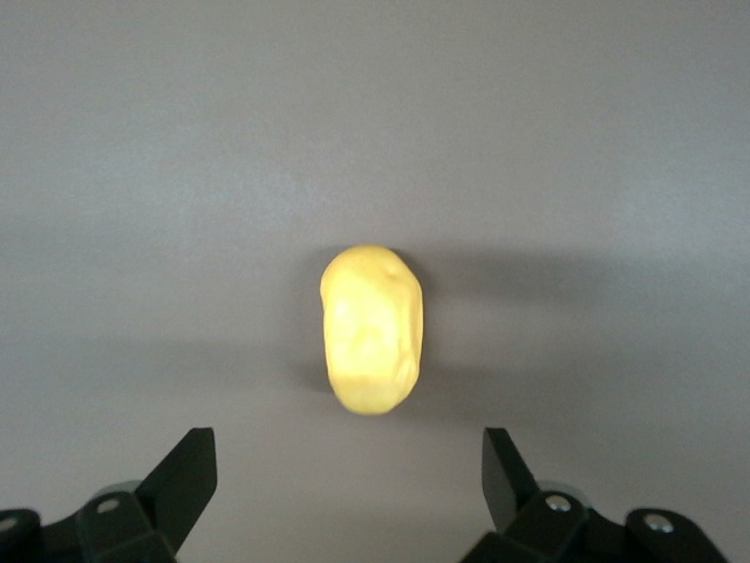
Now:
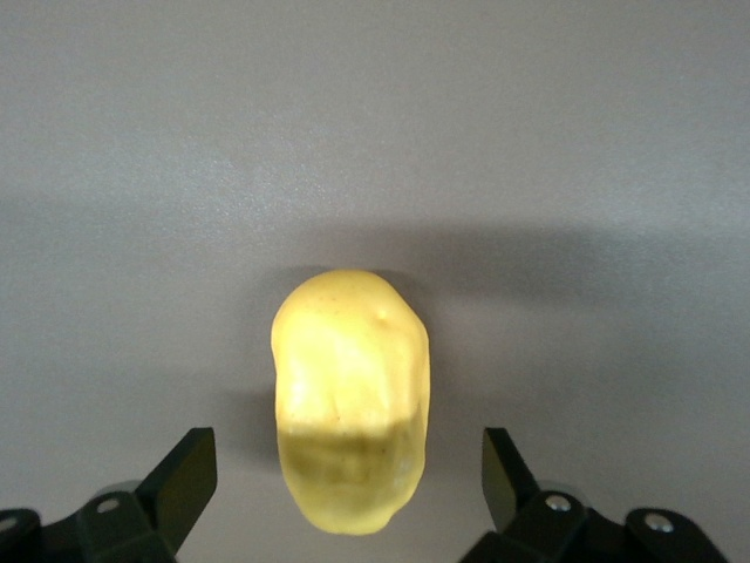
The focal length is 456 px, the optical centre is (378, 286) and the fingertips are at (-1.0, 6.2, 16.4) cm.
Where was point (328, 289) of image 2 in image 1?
[358, 255]
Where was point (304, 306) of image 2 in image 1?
[343, 265]
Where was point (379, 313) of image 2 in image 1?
[389, 270]
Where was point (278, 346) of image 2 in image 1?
[326, 291]
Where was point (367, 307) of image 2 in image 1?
[382, 266]
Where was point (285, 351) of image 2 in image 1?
[331, 294]
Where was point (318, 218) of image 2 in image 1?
[348, 213]
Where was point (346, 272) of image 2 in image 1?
[368, 246]
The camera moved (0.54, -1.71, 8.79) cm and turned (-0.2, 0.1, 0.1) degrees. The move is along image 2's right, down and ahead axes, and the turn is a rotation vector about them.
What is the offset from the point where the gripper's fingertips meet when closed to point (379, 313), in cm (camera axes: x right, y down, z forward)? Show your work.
Same point in image 1: (389, 270)
Lens distortion: small
Corrected for the turn = (389, 270) rotated by (0.2, -0.1, -0.1) degrees = (388, 268)
Shift in y = 268 - 313 = -45 px
Pixels from centre = 268 - 286 = -18 px
Depth = (focal length * move down - pixels from centre * move ahead) / shift = (456 * (-1.71) - (-18) * 8.79) / (-45) = (-779.76 - (-158.22)) / (-45) = -621.54 / (-45) = 13.8 cm
Right of the camera = (x - centre x) * depth / focal length = (379 - 378) * 13.8 / 456 = 0.0 cm
Down from the camera = (y - centre y) * depth / focal length = (313 - 286) * 13.8 / 456 = 0.8 cm
From the fingertips = (right, down, depth) - fingertips = (0.0, 0.8, 13.8) - (-1.0, 6.2, 16.4) = (1.0, -5.4, -2.6) cm
Between the fingers? no
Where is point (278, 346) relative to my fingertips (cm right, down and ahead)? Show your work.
Same point in image 1: (326, 291)
Lens distortion: small
Corrected for the turn = (326, 291) rotated by (0.2, -0.1, -0.1) degrees = (325, 290)
Shift in y = 290 - 346 = -56 px
Pixels from centre = 290 - 286 = 4 px
Depth = (focal length * move down - pixels from centre * move ahead) / shift = (456 * (-1.71) - 4 * 8.79) / (-56) = (-779.76 - 35.16) / (-56) = -814.92 / (-56) = 14.6 cm
Right of the camera = (x - centre x) * depth / focal length = (278 - 378) * 14.6 / 456 = -3.2 cm
Down from the camera = (y - centre y) * depth / focal length = (346 - 286) * 14.6 / 456 = 1.9 cm
From the fingertips = (right, down, depth) - fingertips = (-3.2, 1.9, 14.6) - (-1.0, 6.2, 16.4) = (-2.2, -4.3, -1.8) cm
Between the fingers? no
